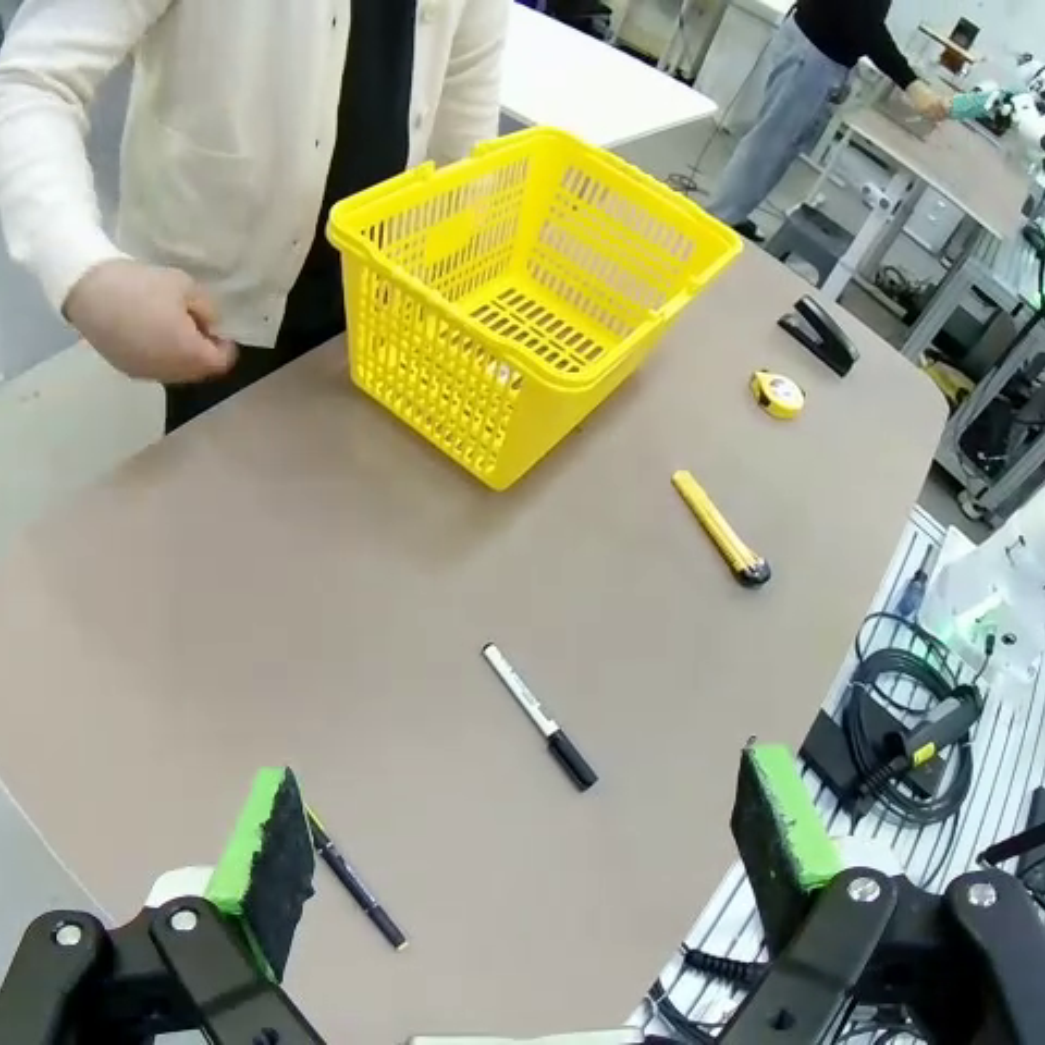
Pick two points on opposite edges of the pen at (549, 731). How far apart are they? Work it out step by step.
True size ≈ 13.8 cm
Opposite edges: (485, 646), (591, 787)
Size in pixels = √((591 − 485)² + (787 − 646)²) = 176 px
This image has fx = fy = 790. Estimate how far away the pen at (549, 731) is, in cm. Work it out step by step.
Distance from the camera = focal length × true size / size in pixels = 790 × 13.8 / 176 = 61.9 cm
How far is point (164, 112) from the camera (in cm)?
57.9
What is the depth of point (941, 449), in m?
2.348
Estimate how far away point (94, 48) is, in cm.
46.3
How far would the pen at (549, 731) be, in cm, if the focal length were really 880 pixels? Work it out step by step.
Distance from the camera = focal length × true size / size in pixels = 880 × 13.8 / 176 = 69.0 cm
